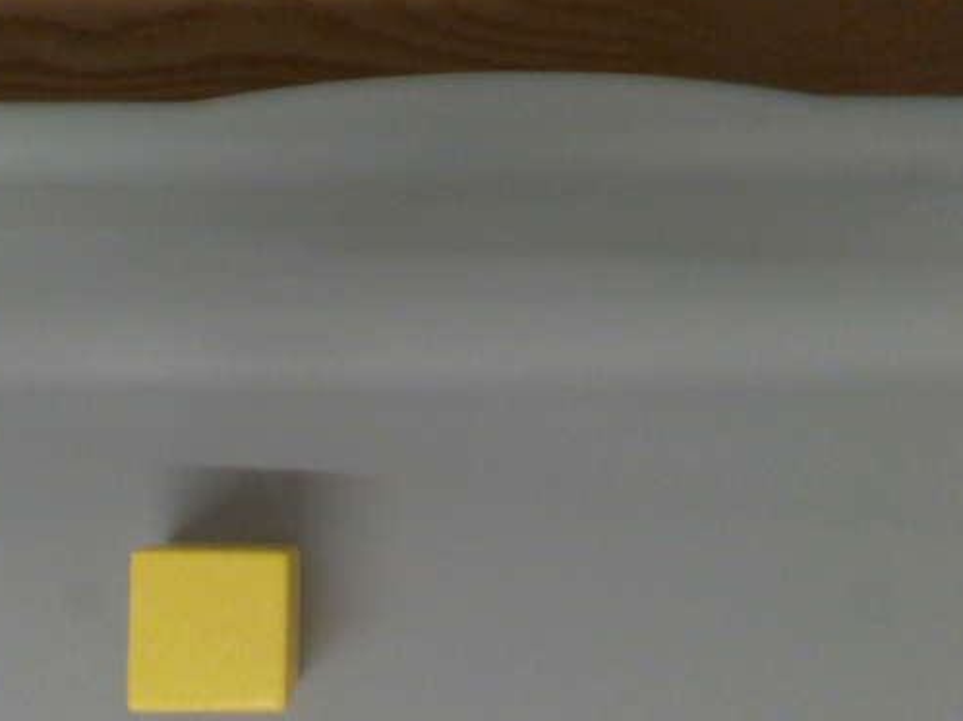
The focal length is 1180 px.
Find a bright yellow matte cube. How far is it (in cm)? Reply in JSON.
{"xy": [213, 607], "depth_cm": 32.7}
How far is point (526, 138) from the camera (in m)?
0.262
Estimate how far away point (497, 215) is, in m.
0.292
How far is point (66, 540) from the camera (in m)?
0.374
